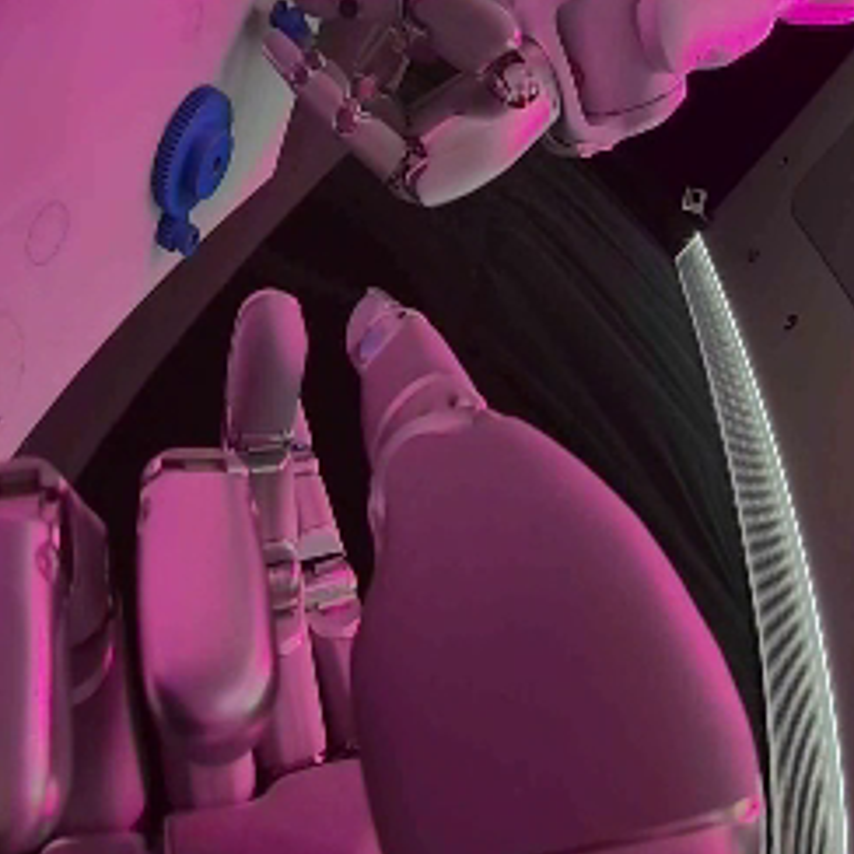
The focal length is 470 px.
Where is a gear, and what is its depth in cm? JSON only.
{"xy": [194, 166], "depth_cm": 21.6}
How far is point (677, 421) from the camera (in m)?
1.565
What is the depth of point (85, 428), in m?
0.277
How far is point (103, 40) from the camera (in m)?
0.125
